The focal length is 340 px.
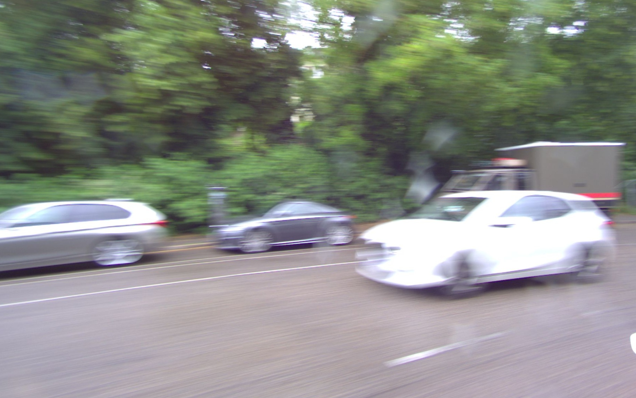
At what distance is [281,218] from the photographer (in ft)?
30.0

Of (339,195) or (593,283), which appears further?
(339,195)

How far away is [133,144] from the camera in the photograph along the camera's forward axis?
1670 centimetres

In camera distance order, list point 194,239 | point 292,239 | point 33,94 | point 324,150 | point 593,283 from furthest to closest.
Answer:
point 324,150 > point 33,94 > point 194,239 > point 292,239 > point 593,283

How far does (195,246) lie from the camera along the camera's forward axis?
9419 mm

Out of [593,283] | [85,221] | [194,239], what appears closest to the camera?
[593,283]

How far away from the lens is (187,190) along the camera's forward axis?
39.6 ft

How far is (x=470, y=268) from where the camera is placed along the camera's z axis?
5074 mm

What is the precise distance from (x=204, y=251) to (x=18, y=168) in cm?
945

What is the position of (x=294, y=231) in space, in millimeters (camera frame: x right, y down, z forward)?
(-662, 858, 9324)

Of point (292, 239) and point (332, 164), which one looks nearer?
point (292, 239)

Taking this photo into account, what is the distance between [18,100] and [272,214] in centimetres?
986

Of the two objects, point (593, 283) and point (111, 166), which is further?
point (111, 166)

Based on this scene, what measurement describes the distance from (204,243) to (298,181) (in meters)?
4.79

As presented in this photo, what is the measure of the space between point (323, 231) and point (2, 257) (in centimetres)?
699

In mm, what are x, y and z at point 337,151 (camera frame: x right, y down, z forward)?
(856, -2046, 15304)

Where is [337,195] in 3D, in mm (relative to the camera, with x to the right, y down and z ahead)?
(851, -145, 14659)

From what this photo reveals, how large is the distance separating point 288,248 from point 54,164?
1098 centimetres

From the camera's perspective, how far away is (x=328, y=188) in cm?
1424

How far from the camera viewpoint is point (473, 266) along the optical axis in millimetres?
5105

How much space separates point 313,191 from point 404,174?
4.69 metres

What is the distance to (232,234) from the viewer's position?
8.69 metres

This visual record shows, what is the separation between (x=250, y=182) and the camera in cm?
1266
